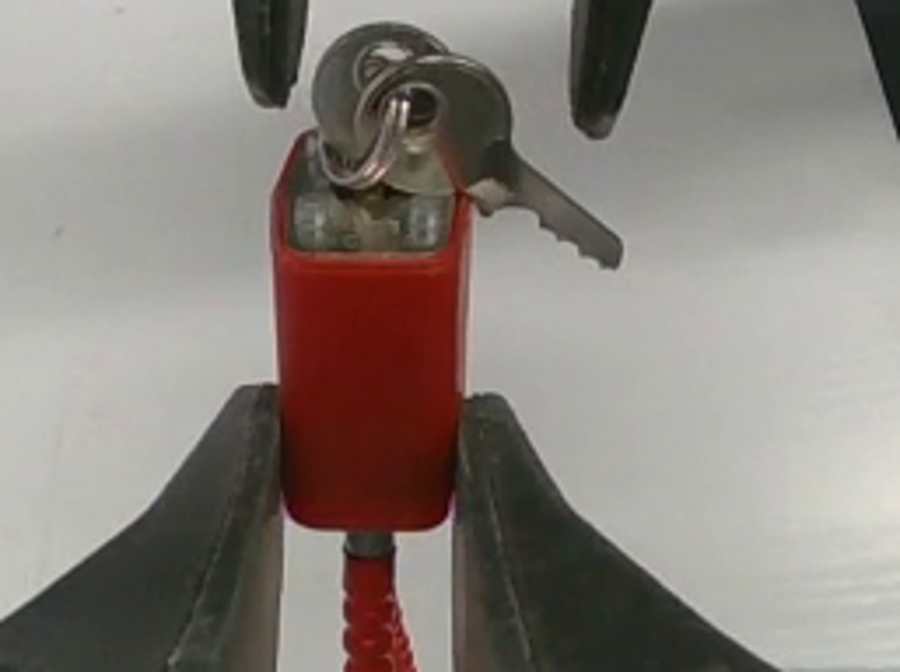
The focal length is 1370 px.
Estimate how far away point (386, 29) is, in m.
0.130
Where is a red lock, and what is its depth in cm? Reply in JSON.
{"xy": [372, 302], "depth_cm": 12.2}
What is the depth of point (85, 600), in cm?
8.7
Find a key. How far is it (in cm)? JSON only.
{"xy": [467, 110], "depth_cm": 12.9}
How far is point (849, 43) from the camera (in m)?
0.397
